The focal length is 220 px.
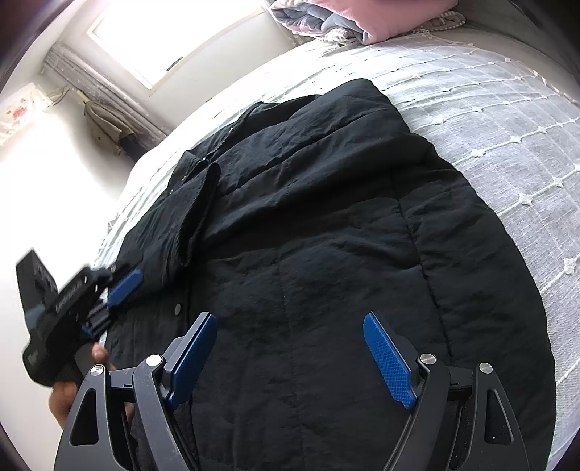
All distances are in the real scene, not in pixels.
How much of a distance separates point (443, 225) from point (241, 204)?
0.647 feet

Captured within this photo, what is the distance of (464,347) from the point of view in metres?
0.089

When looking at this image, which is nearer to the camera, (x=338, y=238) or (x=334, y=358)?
(x=334, y=358)

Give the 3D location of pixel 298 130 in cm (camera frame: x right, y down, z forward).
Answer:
(0.8, -14.0, 22.6)

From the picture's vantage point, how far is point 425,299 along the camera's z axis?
11.5 centimetres

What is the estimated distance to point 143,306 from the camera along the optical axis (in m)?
0.276

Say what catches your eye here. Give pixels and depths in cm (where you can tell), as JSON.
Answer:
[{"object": "bright window", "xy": [174, 40]}, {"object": "jacket", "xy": [326, 236], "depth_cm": 17.3}, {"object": "curtain", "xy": [102, 91]}]

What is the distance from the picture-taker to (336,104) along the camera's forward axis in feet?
0.684

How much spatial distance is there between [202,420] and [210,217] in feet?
0.718

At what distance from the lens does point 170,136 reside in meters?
1.052

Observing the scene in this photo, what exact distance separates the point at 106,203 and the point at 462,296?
7.870 feet

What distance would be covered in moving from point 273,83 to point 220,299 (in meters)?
0.691

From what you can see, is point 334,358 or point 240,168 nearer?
point 334,358

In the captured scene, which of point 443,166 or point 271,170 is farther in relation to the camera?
point 271,170

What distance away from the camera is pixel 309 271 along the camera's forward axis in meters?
0.168

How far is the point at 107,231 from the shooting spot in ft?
2.648

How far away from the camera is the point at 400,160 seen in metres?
0.159

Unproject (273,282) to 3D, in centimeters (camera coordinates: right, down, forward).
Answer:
(-1.4, 2.3, 18.1)
